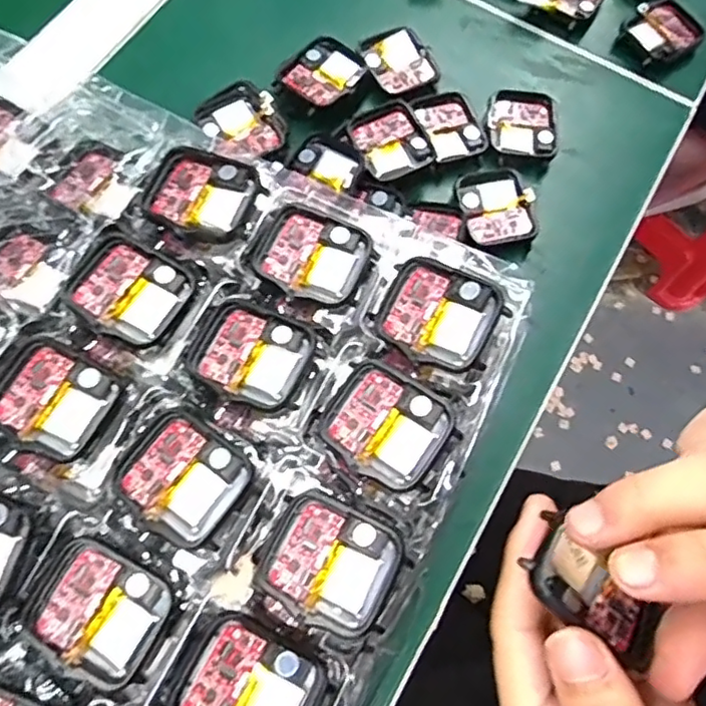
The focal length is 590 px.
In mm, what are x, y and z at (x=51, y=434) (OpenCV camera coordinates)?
(-109, 30, 215)

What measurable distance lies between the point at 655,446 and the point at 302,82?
0.94 metres

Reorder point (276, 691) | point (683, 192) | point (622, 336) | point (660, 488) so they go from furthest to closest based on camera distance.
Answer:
point (622, 336)
point (683, 192)
point (276, 691)
point (660, 488)

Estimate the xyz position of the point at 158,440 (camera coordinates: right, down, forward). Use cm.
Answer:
(-6.9, 3.1, 21.1)

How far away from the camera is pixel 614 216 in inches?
12.57

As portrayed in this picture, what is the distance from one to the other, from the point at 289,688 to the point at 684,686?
0.12m

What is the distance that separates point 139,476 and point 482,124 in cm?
24.6

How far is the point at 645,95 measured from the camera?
1.134 ft

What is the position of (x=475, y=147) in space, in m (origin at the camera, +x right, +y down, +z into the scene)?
(0.065, -0.109, 0.316)

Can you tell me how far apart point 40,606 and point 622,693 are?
18.4cm

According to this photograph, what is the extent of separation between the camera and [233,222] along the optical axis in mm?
239

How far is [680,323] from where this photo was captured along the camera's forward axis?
1.11 metres

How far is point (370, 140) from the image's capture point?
1.002 ft

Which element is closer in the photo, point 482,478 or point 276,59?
point 482,478

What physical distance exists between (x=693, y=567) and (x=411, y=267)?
136 millimetres

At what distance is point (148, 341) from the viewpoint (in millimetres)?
228

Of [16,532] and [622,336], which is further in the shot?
[622,336]

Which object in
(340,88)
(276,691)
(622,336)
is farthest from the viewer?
(622,336)

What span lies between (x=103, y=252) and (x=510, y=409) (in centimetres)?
18.9

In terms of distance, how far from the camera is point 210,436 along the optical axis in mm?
210

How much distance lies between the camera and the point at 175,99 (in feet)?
1.16

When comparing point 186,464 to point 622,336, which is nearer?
point 186,464

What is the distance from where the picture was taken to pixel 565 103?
33.6 centimetres
